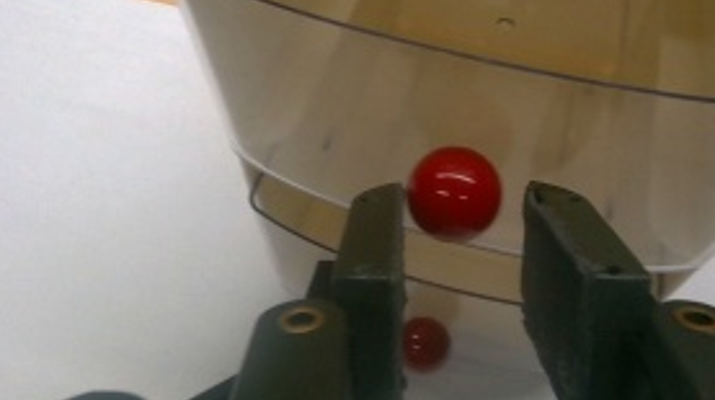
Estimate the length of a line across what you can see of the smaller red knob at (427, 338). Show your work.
Physical size ≈ 1.6 cm
Edge pixels: (427, 318), (427, 370)
Size in pixels = 370 − 318 = 52 px
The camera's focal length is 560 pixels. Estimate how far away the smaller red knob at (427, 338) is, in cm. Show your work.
Distance = focal length × physical size ÷ size in pixels = 560 × 1.6 ÷ 52 = 17.2 cm
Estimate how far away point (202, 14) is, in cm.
11.8
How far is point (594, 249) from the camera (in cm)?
8.1
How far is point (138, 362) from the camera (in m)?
0.22
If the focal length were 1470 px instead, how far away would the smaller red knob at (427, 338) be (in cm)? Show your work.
Distance = focal length × physical size ÷ size in pixels = 1470 × 1.6 ÷ 52 = 45.2 cm
